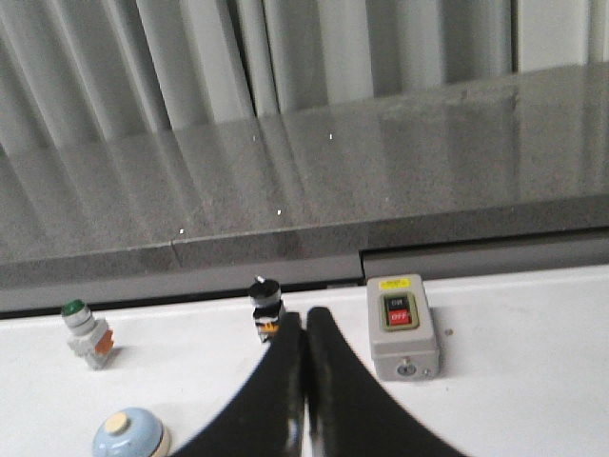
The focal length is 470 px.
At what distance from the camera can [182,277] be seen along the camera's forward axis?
1.992 feet

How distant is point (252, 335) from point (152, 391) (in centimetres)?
11.8

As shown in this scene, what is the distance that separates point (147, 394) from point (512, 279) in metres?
0.414

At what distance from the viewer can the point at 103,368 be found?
1.743 ft

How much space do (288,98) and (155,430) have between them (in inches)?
33.16

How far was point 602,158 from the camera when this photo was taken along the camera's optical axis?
0.548 meters

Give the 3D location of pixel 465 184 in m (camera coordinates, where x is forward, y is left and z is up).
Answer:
(0.559, -0.195, 0.039)

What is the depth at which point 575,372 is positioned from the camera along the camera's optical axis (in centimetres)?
40.7

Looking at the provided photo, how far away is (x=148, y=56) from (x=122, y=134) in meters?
0.218

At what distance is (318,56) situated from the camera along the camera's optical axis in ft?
3.616

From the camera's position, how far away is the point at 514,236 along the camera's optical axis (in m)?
0.537

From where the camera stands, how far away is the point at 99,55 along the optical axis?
113.1 cm

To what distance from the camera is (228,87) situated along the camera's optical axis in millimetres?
1097

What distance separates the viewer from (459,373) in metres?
0.429

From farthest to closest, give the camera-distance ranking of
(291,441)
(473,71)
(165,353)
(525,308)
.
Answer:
1. (473,71)
2. (165,353)
3. (525,308)
4. (291,441)

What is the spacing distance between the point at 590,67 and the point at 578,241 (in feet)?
1.952

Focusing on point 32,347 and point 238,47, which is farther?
point 238,47

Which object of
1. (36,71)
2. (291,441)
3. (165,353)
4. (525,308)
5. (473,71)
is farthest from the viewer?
(36,71)

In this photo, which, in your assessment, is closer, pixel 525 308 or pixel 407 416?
pixel 407 416

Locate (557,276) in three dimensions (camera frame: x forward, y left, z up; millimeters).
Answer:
(523, -283, -65)

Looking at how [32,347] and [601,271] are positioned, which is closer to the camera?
[601,271]

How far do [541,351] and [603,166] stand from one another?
0.774 ft

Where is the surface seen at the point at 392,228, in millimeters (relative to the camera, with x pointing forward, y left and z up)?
(523, -102, -12)
